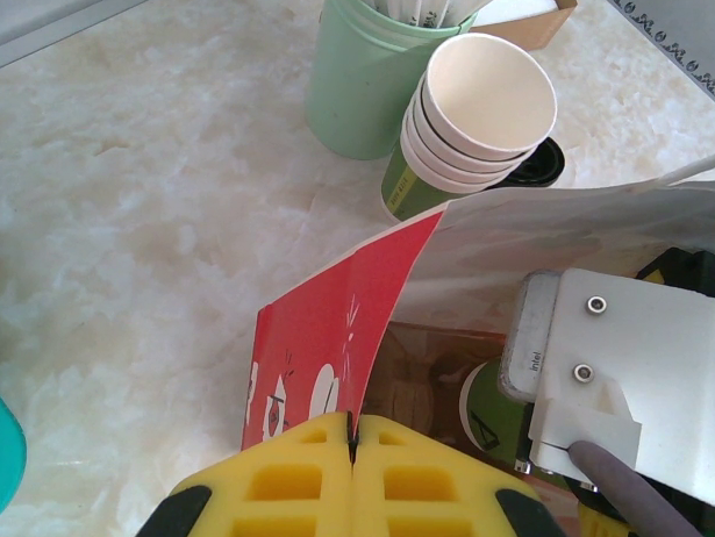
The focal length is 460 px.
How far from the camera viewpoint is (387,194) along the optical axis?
393 mm

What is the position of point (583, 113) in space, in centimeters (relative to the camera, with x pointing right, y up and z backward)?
(25.4, 17.5, -51.6)

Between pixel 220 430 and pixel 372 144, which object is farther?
pixel 372 144

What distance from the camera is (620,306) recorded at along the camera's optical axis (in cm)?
12.9

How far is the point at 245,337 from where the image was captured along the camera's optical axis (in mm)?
360

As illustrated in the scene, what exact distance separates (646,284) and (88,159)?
15.90 inches

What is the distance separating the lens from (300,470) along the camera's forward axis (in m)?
0.071

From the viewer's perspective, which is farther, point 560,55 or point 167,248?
point 560,55

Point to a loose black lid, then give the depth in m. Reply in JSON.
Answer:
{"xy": [544, 164], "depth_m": 0.422}

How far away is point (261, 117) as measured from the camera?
423 millimetres

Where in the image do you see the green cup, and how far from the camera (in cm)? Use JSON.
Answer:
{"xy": [488, 409], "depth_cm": 24.8}

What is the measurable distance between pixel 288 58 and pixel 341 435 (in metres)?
0.444

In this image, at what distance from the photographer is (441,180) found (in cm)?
31.8

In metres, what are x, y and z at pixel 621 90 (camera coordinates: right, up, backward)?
(0.312, 0.211, -0.541)

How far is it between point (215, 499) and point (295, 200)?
0.358 m

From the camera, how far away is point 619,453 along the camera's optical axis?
10.6 centimetres

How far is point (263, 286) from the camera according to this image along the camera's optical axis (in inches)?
14.77

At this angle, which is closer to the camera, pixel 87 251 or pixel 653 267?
pixel 653 267

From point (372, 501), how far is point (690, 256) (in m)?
0.167
